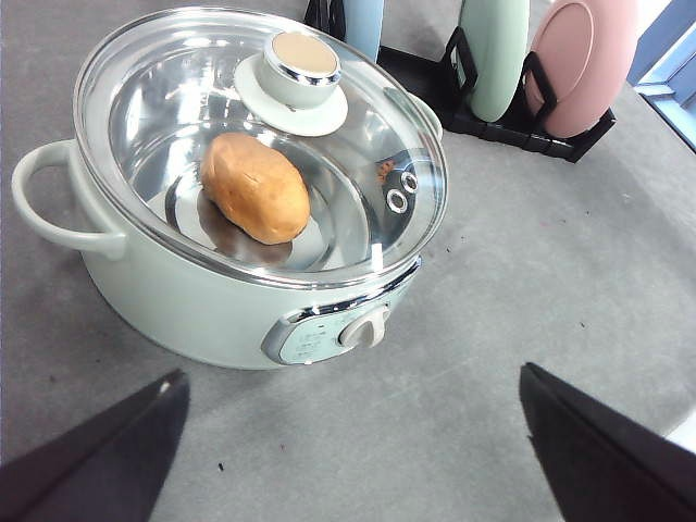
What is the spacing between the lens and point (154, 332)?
32.3cm

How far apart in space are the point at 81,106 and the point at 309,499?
28.8cm

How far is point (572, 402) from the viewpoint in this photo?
0.340 ft

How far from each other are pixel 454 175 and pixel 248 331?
383 millimetres

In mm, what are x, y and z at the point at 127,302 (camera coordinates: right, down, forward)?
(-148, 27, 314)

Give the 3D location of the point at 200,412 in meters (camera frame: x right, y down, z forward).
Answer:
(-0.113, 0.107, 0.348)

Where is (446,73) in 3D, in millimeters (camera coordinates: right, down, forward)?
(115, -255, 677)

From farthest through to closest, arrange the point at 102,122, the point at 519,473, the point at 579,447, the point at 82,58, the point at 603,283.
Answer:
the point at 603,283 → the point at 82,58 → the point at 519,473 → the point at 102,122 → the point at 579,447

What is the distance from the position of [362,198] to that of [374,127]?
6.5 cm

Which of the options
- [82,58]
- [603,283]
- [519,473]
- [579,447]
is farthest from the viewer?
[603,283]

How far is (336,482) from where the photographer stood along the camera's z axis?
0.356 meters

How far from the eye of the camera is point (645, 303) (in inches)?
23.61

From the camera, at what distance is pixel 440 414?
41.7 cm

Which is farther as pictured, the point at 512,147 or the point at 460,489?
the point at 512,147

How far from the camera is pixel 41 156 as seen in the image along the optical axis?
275 mm

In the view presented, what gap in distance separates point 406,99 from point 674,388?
16.82 inches

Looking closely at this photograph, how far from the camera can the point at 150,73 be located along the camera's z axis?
34.1 centimetres

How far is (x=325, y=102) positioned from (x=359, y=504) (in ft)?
0.903

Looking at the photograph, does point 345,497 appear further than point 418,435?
No

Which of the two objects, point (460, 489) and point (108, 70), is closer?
point (108, 70)

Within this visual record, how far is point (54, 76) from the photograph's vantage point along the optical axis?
46.6cm

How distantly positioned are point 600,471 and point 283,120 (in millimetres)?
249

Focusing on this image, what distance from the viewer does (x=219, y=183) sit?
0.359 meters
